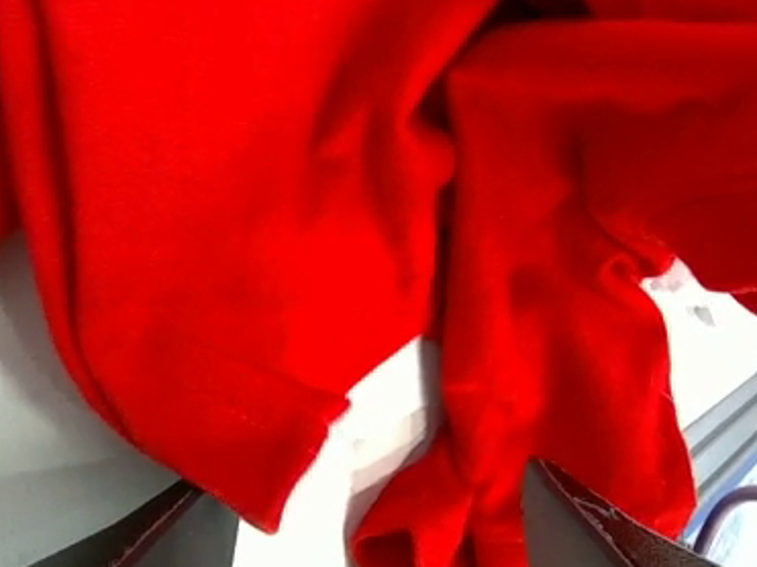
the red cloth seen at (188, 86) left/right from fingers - left: 23 mm
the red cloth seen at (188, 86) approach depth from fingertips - 12 mm
